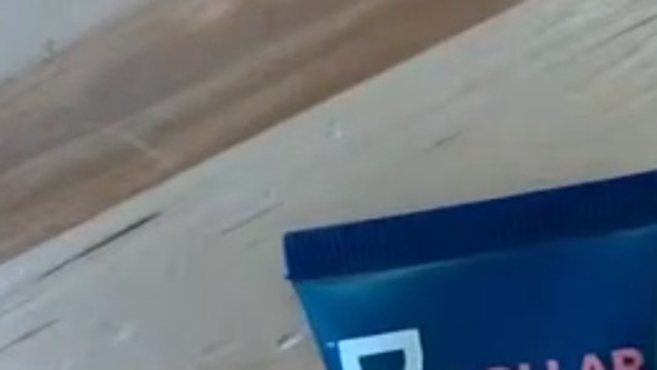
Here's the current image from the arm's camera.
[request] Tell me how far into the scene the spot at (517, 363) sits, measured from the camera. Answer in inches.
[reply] Close to 3.6 in.
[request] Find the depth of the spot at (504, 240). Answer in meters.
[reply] That's 0.091 m.
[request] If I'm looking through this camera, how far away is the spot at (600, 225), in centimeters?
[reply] 8.9 cm or so.
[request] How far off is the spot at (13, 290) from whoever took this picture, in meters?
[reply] I'd say 0.104 m.
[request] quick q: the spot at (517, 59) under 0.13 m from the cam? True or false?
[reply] True.
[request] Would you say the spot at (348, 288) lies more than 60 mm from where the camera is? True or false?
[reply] True.
